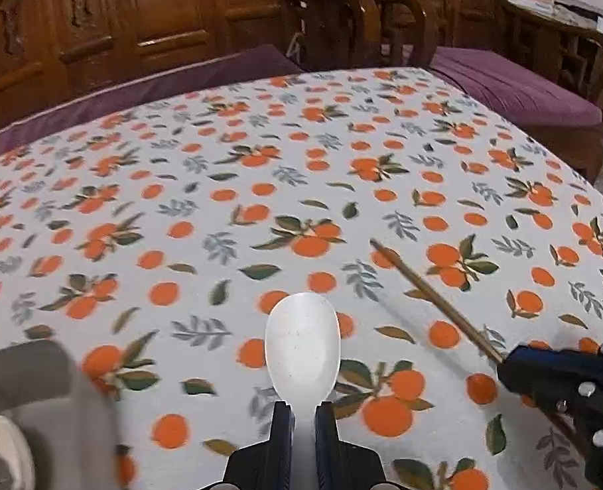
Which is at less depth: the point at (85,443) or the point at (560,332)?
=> the point at (85,443)
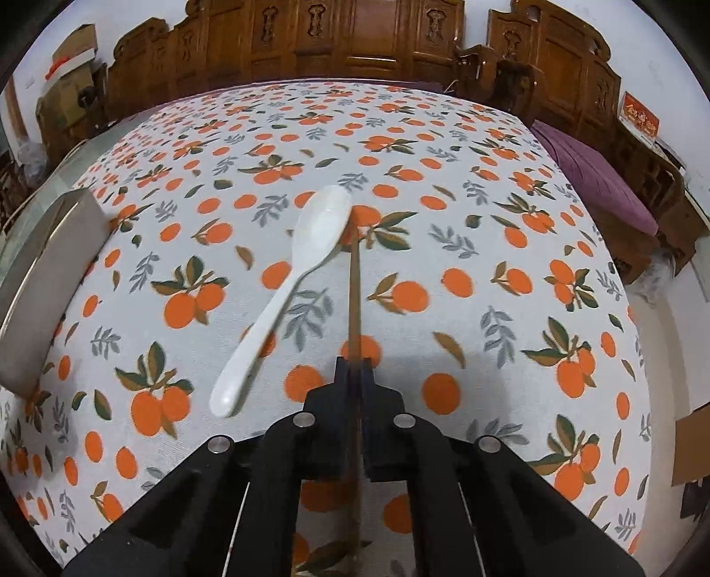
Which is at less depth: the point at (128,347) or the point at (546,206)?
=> the point at (128,347)
